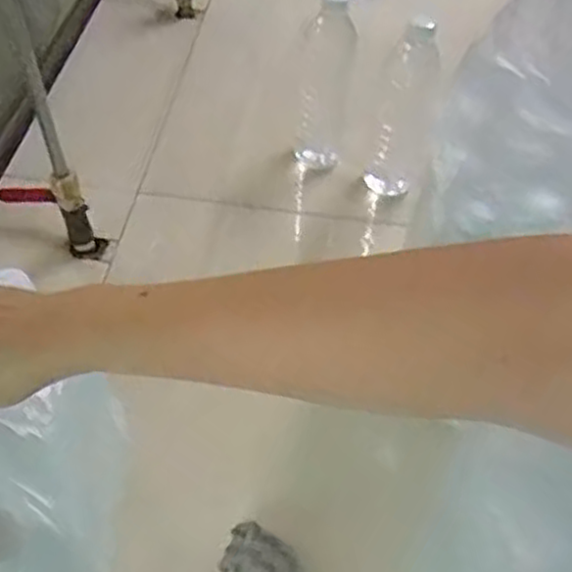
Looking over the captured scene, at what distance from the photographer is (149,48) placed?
127.2 cm

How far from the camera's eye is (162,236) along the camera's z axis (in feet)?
3.069

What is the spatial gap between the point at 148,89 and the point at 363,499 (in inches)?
34.88

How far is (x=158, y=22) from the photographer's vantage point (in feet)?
4.102

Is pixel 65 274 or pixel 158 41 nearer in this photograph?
pixel 65 274

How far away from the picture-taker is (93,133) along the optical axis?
1313 mm

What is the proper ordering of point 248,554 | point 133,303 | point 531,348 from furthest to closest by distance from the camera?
point 248,554 > point 133,303 > point 531,348

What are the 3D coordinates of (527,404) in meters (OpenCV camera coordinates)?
(0.090, 0.044, 0.278)

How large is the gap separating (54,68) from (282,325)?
86.7 cm

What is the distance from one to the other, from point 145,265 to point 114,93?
49.3 cm

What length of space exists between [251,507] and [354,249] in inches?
14.16

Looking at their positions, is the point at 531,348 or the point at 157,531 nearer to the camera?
the point at 531,348

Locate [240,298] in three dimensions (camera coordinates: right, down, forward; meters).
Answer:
(-0.020, 0.006, 0.320)

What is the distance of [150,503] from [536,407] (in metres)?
0.436

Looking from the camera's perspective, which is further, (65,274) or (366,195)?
(366,195)

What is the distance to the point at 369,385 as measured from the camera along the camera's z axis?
1.010 feet

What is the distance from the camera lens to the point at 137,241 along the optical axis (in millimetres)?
931

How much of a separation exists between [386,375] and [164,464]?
38.8cm

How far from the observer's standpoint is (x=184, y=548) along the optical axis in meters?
0.629

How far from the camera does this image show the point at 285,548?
1.911ft

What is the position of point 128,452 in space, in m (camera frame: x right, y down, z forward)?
(-0.135, 0.143, 0.636)

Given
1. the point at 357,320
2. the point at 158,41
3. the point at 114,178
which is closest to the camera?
the point at 357,320

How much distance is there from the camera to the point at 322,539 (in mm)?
649
